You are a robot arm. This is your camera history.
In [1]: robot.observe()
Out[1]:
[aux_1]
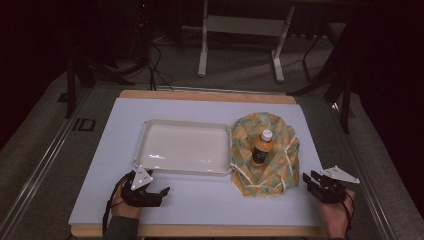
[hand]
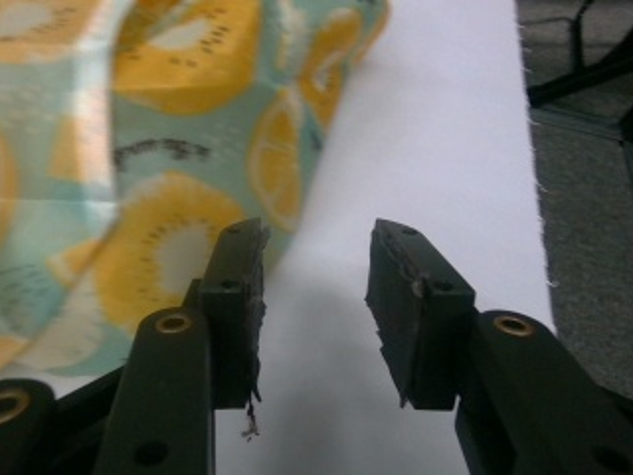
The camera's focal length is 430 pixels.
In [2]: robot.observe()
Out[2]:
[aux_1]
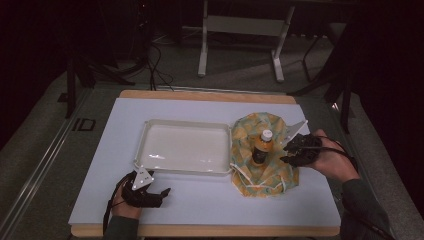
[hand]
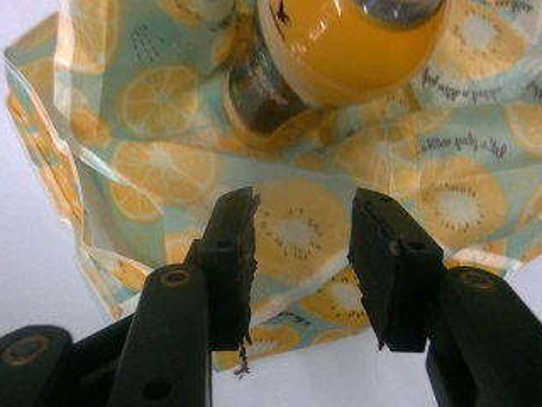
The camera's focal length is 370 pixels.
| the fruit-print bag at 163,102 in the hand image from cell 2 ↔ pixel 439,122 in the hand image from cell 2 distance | 0.144 m |
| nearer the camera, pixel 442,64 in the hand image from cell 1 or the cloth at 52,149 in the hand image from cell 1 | the cloth at 52,149 in the hand image from cell 1 |
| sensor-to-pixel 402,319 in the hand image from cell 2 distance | 0.078 m |
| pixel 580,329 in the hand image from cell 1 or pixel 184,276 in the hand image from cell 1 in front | pixel 184,276 in the hand image from cell 1 |
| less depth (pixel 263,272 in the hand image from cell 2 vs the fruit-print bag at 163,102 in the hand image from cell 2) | pixel 263,272 in the hand image from cell 2 |
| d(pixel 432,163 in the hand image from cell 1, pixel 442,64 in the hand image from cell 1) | 0.074 m |
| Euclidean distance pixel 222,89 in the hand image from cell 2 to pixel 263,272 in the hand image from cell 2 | 0.111 m |
